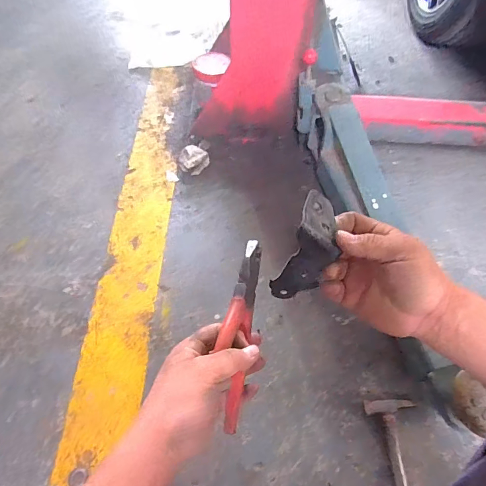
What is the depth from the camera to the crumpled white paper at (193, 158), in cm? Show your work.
Edge pixels: (192, 144), (192, 176)
Real size across the line of sight ~ 8.6 cm
Apparent size = 176 - 144 = 32 px
Focal length ~ 380 px
Depth = focal length * real size / apparent size = 380 * 8.6 / 32 = 102.1 cm
